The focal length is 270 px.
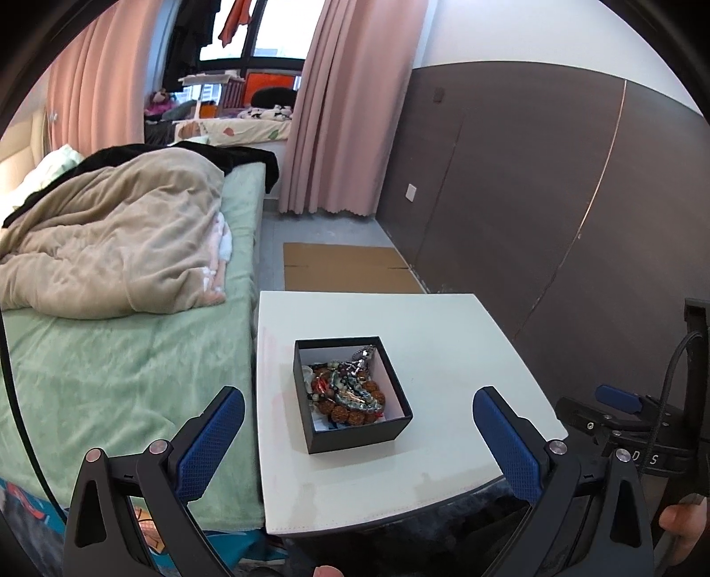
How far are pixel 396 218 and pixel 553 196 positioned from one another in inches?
43.08

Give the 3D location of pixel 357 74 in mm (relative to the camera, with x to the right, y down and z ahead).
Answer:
(3, -1354, 1151)

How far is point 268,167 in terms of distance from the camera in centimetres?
121.3

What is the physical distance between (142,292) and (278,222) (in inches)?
56.46

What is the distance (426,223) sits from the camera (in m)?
1.329

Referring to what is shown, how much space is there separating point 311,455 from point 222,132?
178.3 centimetres

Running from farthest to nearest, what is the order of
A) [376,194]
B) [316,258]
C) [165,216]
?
[376,194] → [316,258] → [165,216]

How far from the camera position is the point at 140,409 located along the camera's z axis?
231 millimetres

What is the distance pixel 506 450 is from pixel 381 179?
1864mm

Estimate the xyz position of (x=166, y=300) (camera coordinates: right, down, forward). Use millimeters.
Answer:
(-285, -13, 336)

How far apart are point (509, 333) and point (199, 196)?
3.361 ft

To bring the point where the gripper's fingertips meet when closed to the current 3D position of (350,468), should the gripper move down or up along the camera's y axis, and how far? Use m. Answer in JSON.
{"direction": "down", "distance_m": 0.132}

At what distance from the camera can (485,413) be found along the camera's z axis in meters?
0.093

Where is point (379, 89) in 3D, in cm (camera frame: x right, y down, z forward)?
(13.4, -131.7, 125.3)

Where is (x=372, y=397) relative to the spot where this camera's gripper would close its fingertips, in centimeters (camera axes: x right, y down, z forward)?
(1.7, 6.5, 16.6)

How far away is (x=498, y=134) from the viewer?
781 mm

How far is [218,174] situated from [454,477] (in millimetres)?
889

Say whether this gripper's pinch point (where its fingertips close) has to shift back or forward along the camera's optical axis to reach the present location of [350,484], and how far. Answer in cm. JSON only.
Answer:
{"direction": "forward", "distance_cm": 10.6}

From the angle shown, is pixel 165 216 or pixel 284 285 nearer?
pixel 165 216

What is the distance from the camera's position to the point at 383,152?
1.547 metres

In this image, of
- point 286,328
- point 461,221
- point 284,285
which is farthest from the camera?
point 284,285

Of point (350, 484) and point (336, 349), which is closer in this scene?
point (350, 484)

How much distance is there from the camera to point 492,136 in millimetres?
818

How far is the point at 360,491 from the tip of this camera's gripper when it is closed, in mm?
181

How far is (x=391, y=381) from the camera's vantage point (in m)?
0.295

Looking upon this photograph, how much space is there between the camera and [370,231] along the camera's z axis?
1782 millimetres

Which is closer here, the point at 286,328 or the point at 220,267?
the point at 286,328
